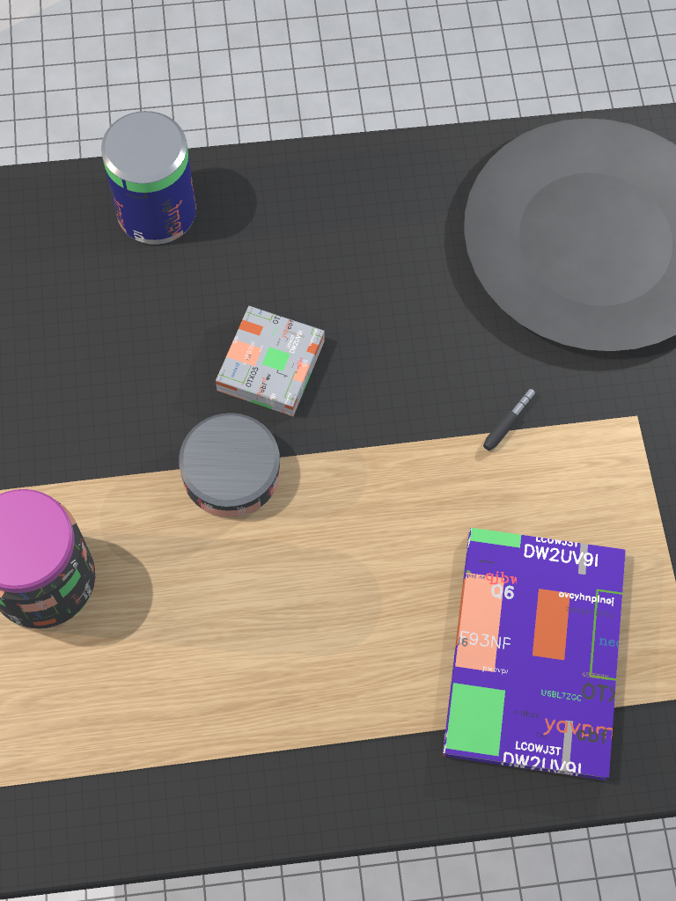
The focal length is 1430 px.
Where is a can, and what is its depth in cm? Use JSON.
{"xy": [230, 465], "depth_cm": 120.0}
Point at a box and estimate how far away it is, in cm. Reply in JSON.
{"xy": [270, 361], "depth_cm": 125.4}
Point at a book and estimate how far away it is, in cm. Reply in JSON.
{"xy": [536, 655], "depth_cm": 116.3}
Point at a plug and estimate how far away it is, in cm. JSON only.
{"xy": [506, 422], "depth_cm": 124.4}
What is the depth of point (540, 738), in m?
1.14
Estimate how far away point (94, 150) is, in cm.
207.0
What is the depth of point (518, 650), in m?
1.16
